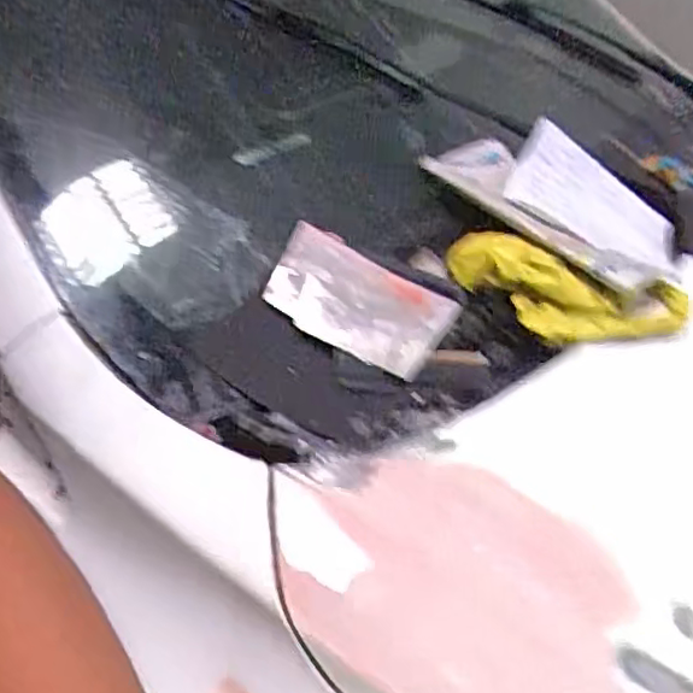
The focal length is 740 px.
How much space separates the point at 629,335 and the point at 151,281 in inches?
18.59

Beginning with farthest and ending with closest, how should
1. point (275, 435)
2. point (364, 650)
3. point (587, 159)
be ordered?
point (587, 159) > point (275, 435) > point (364, 650)

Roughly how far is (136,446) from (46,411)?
0.08 m

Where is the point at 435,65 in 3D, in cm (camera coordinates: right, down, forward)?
(17.7, -55.7, 147.0)

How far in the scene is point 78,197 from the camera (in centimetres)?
116.6

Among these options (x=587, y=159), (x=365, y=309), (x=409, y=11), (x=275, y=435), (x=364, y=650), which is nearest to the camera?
(x=364, y=650)

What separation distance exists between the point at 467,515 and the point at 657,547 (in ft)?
0.51

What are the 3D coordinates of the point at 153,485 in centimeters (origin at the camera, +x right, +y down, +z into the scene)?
(-14.8, 10.6, 56.5)

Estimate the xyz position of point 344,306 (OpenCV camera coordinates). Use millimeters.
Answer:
(-2, -38, 702)

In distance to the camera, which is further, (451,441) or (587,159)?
(587,159)

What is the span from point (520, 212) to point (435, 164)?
0.355ft

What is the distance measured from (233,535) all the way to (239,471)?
0.156ft

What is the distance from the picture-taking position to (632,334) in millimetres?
745

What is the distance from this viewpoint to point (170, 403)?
2.058 feet

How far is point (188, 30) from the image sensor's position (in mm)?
917

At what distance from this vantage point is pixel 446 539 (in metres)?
0.56

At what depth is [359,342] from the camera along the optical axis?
0.69 meters

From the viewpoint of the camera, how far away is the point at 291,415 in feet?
2.11

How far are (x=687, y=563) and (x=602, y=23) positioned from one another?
97.7 cm

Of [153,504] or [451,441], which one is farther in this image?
[451,441]

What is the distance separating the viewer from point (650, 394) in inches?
26.80

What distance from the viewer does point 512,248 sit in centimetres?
76.0
